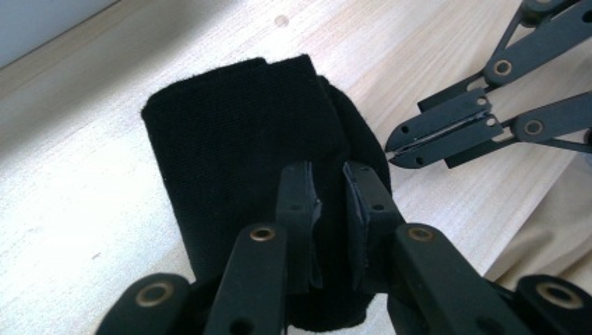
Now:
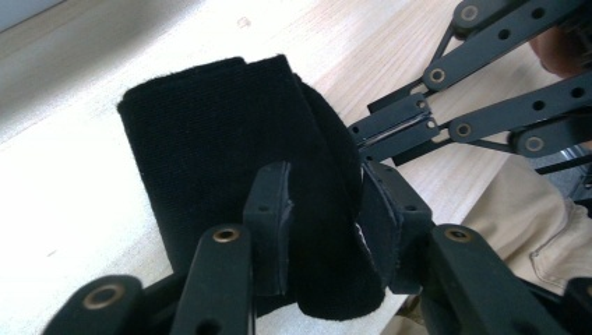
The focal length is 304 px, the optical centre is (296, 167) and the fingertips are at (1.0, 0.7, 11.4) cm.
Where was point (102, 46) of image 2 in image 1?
[143, 50]
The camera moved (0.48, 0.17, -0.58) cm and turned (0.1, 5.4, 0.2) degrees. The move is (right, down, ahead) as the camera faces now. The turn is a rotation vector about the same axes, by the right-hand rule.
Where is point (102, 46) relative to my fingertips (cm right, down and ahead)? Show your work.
Same point in image 1: (143, 50)
Lens distortion: small
Corrected for the turn = (143, 50) rotated by (-0.1, -5.4, -0.2) degrees = (105, 45)
Shift in x = 105 - 102 = 3 px, too small to triangulate
Estimated depth ≈ 12.1 cm
Right of the camera = (x - centre x) · depth / focal length = (102 - 296) · 12.1 / 304 = -7.7 cm
Down from the camera = (y - centre y) · depth / focal length = (46 - 167) · 12.1 / 304 = -4.8 cm
From the fingertips = (right, down, depth) - fingertips = (-7.7, -4.8, 12.1) - (1.0, 0.7, 11.4) = (-8.7, -5.5, 0.7) cm
Would closing now pinch that exact spot? no
